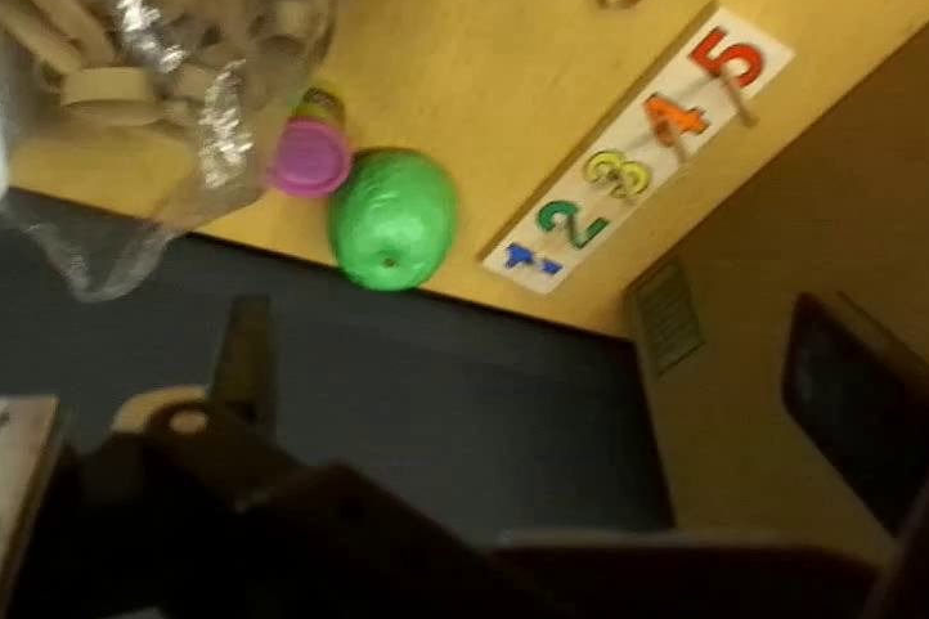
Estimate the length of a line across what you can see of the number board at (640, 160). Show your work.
Actual span ≈ 21.4 cm
Edge pixels: (524, 287), (761, 30)
Apparent span = √((761 − 524)² + (287 − 30)²) = 350 px
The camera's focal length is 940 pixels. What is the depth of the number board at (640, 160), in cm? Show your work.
Depth = focal length × actual span / apparent span = 940 × 21.4 / 350 = 57.5 cm
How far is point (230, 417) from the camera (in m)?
0.117
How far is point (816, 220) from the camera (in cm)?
49.7
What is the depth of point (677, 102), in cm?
51.7
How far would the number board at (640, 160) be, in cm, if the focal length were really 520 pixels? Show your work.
Depth = focal length × actual span / apparent span = 520 × 21.4 / 350 = 31.8 cm
